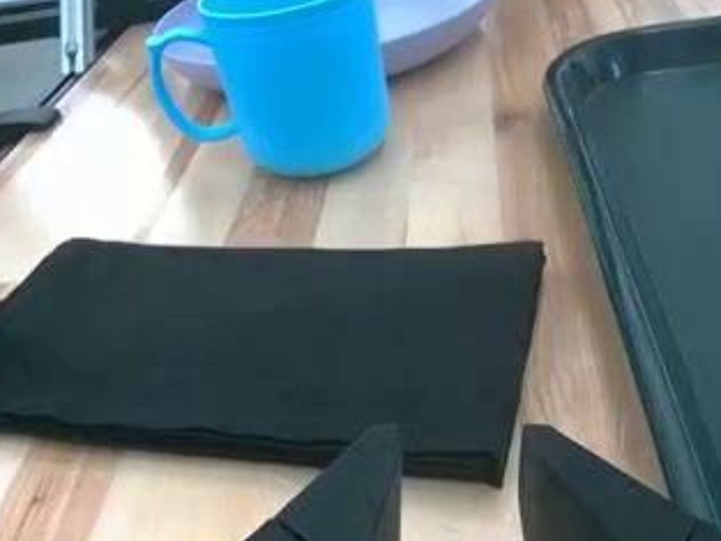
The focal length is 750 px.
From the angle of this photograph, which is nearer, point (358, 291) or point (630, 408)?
point (630, 408)

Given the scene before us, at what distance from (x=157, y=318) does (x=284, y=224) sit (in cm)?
8.7

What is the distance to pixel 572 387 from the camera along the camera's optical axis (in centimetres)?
25.2

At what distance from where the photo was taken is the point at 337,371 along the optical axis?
0.270 meters

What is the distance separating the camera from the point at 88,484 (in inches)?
10.02

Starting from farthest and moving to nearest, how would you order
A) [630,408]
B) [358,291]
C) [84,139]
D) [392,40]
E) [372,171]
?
[84,139] > [392,40] > [372,171] > [358,291] > [630,408]

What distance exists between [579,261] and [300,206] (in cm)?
14.6

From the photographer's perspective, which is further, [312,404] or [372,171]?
[372,171]

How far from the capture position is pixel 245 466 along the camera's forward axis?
249mm

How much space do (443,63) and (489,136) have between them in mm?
117

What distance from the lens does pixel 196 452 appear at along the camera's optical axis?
0.258 meters

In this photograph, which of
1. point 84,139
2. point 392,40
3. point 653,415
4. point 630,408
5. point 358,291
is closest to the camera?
point 653,415

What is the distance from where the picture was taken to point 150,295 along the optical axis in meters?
0.330

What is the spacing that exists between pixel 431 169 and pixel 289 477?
203mm

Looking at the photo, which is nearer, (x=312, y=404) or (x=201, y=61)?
(x=312, y=404)

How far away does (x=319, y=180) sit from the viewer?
15.86 inches

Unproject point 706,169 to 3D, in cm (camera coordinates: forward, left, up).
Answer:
(34.6, -16.1, 4.7)

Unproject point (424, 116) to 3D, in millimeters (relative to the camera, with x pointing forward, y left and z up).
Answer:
(445, -38, 90)

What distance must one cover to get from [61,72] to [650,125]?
1.550 ft

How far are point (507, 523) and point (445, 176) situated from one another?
0.210 m

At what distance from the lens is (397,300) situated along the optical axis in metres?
0.299

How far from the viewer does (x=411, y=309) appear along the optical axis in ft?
0.963

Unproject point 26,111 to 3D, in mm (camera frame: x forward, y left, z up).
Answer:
(550, 239, 113)
